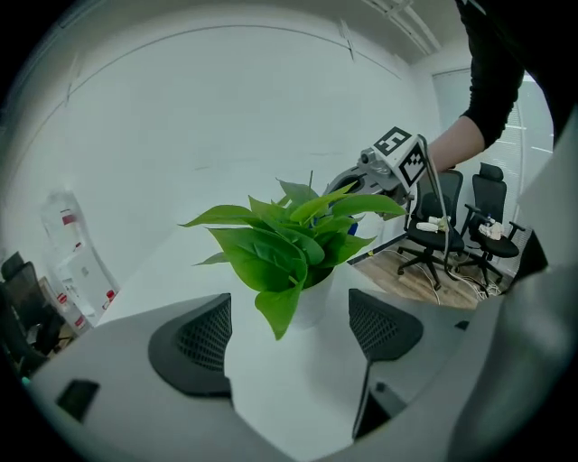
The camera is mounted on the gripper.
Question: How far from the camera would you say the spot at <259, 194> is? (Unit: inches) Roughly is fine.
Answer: ~32 in

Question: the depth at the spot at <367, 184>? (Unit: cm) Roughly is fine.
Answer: ~20 cm

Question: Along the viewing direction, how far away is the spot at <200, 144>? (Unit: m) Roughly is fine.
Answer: ~0.61 m

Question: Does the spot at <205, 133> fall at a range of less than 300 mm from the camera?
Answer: no

